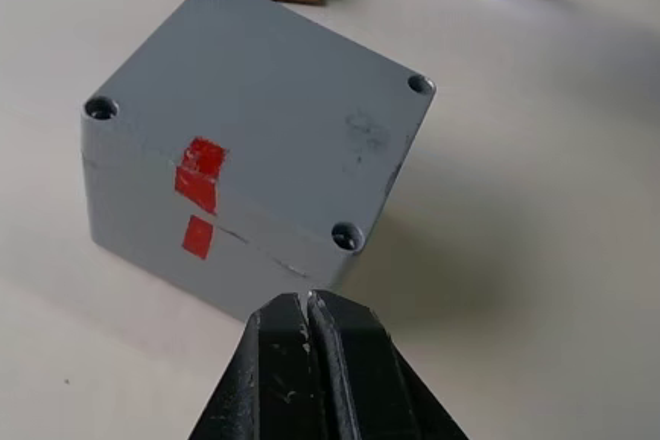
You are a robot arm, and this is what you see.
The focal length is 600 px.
- To grasp the grey box @ 247,143, what opening width is needed, in m? Leave out the unit.
= 0.076
